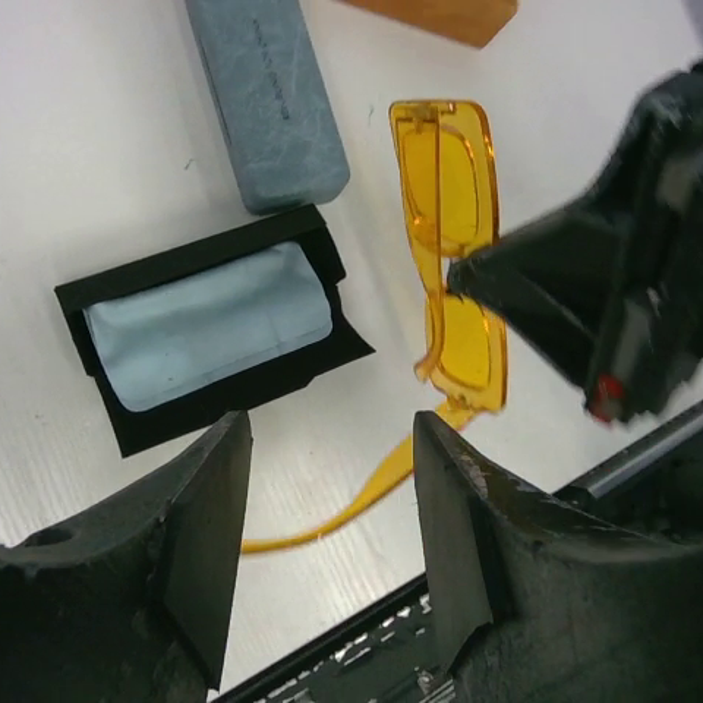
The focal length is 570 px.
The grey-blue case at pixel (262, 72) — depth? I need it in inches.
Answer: That's 13.8 inches.
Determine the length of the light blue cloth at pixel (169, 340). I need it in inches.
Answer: It comes to about 5.5 inches.
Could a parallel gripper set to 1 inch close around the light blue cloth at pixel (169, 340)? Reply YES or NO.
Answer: NO
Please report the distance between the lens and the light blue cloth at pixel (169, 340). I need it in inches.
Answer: Approximately 13.1 inches.
